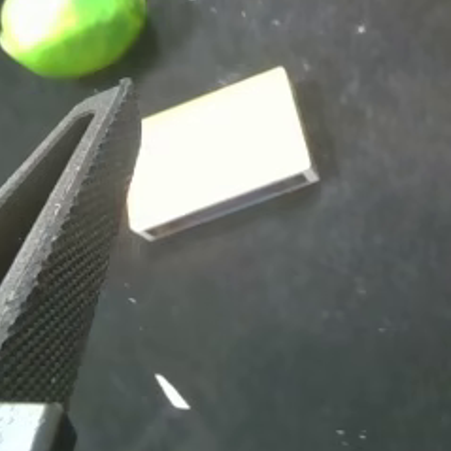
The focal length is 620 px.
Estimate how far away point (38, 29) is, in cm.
33.8
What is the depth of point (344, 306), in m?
0.278
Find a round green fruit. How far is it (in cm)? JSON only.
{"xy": [76, 2], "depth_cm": 33.9}
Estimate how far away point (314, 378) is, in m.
0.267
